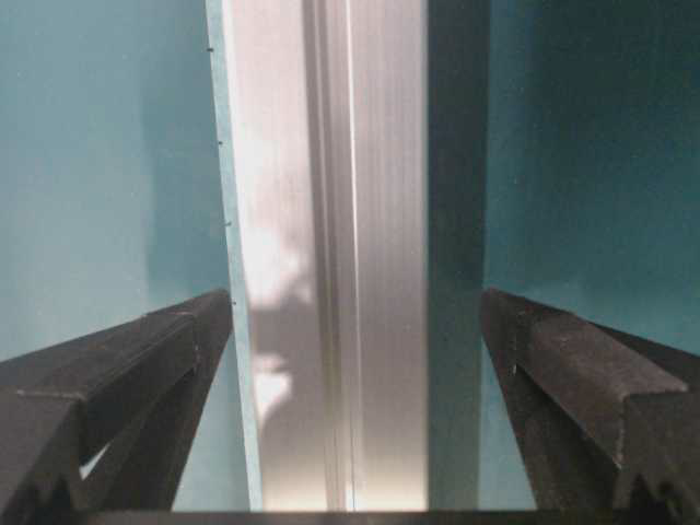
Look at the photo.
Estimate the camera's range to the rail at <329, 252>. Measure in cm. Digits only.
11.2
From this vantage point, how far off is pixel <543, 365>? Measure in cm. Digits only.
12.2
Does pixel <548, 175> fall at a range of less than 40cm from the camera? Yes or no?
yes
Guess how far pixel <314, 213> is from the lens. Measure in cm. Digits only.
10.8
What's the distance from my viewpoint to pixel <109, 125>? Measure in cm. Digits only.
15.8
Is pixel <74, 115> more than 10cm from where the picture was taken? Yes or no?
yes
